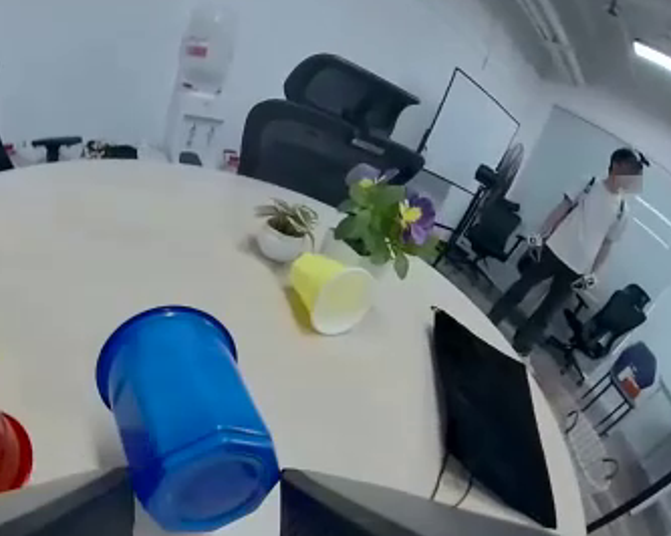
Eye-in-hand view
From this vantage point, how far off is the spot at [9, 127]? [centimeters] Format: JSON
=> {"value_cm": 99.6}
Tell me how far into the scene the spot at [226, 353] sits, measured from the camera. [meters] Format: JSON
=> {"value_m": 0.113}
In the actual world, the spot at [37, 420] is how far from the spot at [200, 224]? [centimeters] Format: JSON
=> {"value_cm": 33.8}
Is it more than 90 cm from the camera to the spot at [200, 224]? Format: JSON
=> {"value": false}
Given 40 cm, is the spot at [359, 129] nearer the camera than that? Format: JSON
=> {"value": false}
